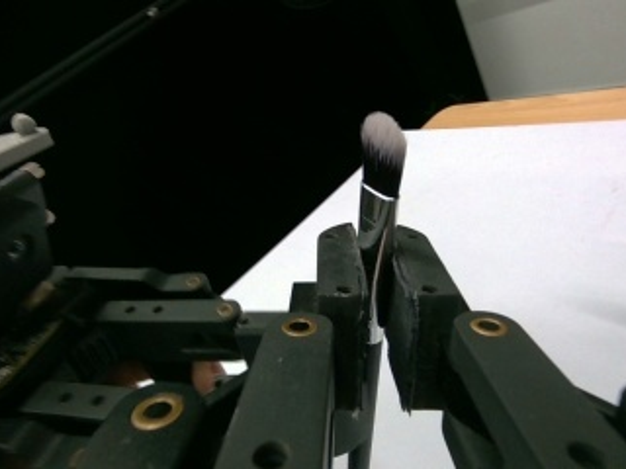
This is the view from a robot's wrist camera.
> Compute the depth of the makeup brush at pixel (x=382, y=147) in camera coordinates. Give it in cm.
8.5
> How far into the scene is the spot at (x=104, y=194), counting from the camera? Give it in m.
1.113
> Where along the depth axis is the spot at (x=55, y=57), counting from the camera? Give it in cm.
103.0
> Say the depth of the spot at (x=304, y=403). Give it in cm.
5.3
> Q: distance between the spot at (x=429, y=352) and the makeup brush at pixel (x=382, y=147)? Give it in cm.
4.1
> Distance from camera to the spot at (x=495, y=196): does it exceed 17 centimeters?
yes
